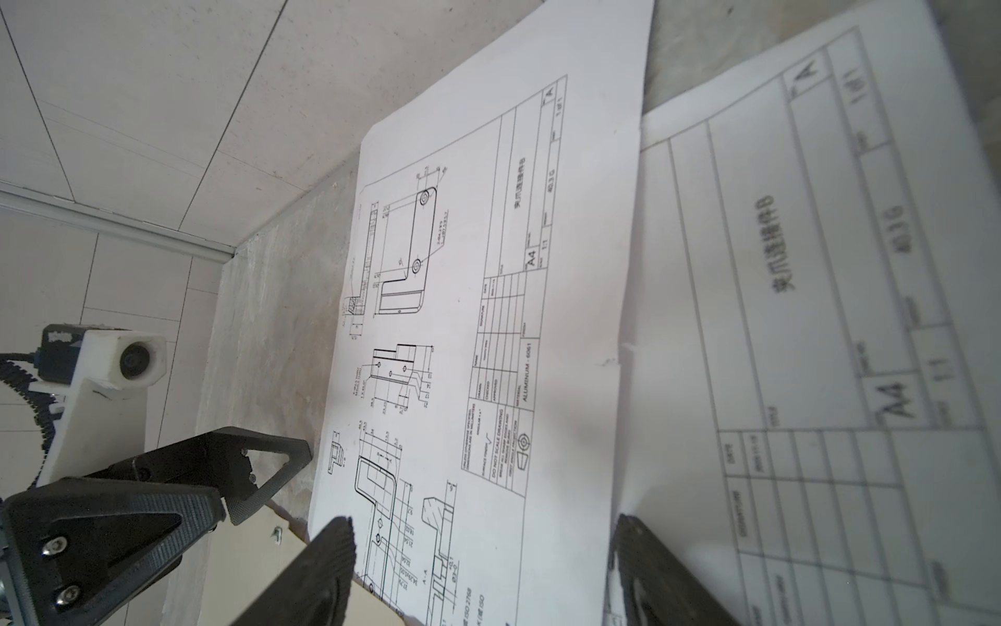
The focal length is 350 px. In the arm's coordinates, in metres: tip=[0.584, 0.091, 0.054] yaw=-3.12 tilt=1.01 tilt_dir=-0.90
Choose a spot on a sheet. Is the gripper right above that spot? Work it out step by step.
Sheet: pixel (467, 450)
Spot straight below the gripper: (544, 516)
Offset right in the picture ≈ -0.037 m
Offset up in the picture ≈ 0.019 m
Picture right, in the arm's axes = (cos(yaw), sin(yaw)) = (cos(-3.12), sin(-3.12)) = (-1.000, -0.022)
Picture up, in the arm's axes = (-sin(yaw), cos(yaw)) = (0.022, -1.000)
Move = offset right * picture right + offset up * picture up = -0.037 * (-1.000, -0.022) + 0.019 * (0.022, -1.000) = (0.037, -0.018) m
Target = tip + move = (0.584, 0.091) + (0.037, -0.018) = (0.621, 0.073) m
Length of the move = sqrt(0.037^2 + (-0.018)^2) = 0.041 m
Lined up (within 0.02 m)? 0.041 >= 0.02, so no
